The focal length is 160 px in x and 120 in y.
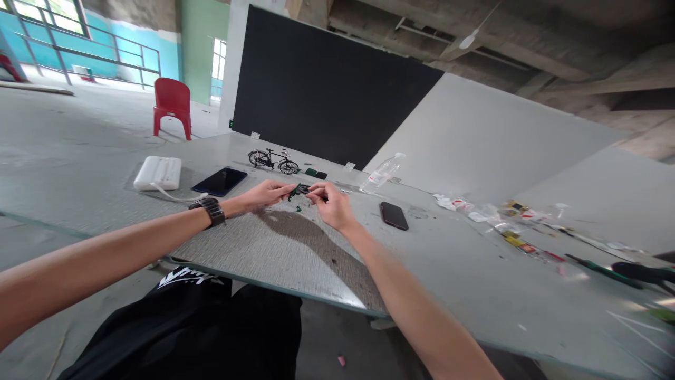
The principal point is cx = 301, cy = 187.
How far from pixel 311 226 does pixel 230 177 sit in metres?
0.283

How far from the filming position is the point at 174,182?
0.357 metres

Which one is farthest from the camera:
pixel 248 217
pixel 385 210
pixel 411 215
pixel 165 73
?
pixel 165 73

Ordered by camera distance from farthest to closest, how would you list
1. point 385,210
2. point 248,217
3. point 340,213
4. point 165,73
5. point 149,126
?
point 165,73 > point 149,126 > point 385,210 > point 248,217 > point 340,213

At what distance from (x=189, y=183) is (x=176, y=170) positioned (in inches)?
1.98

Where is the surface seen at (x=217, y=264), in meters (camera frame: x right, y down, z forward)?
(-0.125, 0.153, 0.244)

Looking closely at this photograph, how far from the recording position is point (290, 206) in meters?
0.427

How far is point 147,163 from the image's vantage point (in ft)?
1.245

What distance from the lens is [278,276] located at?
0.833 ft

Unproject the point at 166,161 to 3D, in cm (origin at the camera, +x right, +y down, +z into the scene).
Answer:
(-33.4, -8.5, 40.6)

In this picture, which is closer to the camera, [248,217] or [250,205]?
[250,205]

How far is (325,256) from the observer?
0.315 meters

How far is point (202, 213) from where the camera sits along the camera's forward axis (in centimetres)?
26.4

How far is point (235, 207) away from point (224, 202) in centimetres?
2.2

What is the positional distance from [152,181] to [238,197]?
0.189m

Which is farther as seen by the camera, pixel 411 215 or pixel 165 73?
pixel 165 73

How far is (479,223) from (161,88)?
3244 mm

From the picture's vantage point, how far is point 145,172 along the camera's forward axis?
346 mm

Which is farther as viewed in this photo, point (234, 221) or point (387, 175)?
point (387, 175)

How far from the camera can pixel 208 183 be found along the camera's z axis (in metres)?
0.410

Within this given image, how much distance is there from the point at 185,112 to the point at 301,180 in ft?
8.087

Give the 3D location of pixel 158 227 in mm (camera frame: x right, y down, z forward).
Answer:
(-194, 74, 223)

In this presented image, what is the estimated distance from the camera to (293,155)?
2.597 feet
